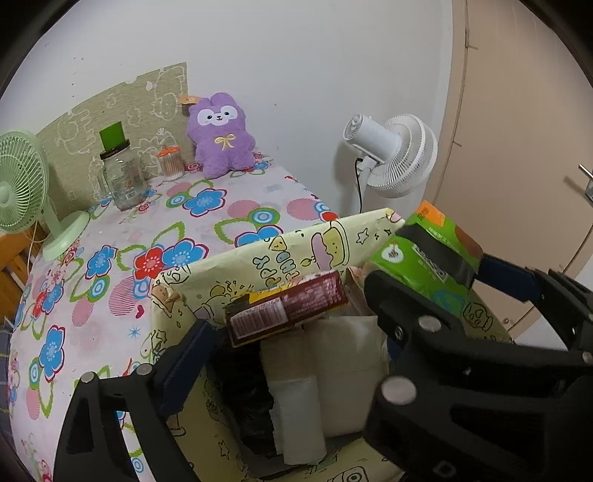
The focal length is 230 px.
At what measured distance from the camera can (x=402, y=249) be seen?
0.098m

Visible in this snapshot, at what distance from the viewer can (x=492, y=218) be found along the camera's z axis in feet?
2.368

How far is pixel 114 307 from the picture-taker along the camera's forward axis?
0.721 ft

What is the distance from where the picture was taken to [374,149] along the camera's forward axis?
0.568m

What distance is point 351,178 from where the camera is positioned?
83.6 centimetres

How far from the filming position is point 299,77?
0.490 metres

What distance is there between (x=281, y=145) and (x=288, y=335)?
2.044ft

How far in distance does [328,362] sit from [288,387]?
0.030m

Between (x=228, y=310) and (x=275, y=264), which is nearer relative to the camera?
(x=228, y=310)

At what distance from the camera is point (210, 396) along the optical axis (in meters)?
0.123

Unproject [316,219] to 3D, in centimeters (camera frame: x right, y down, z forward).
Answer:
(2.6, -5.9, 33.3)

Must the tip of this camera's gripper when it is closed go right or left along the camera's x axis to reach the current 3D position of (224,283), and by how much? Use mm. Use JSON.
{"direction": "left", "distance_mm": 51}

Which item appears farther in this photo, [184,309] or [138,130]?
[138,130]

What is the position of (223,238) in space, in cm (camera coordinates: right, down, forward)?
(-10.5, -2.9, 30.6)

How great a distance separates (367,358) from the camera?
136 mm

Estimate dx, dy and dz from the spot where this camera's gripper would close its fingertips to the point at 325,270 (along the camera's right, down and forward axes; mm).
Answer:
(22, -26, 56)

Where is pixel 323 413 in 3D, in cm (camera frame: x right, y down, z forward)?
(1.6, 9.8, 12.1)

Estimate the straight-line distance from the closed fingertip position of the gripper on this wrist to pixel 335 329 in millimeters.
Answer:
27

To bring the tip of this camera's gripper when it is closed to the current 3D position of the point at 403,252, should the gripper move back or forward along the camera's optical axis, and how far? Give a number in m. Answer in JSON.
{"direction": "back", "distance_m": 0.034}

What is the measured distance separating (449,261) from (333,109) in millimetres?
697

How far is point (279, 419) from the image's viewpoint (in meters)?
0.118

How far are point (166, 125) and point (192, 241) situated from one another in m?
0.371

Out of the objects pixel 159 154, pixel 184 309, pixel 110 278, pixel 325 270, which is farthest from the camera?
pixel 159 154

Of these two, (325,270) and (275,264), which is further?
(325,270)

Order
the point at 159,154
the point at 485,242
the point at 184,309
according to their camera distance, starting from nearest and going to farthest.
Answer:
the point at 184,309
the point at 159,154
the point at 485,242

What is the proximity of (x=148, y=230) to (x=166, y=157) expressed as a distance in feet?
0.654

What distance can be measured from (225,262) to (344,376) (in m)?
0.107
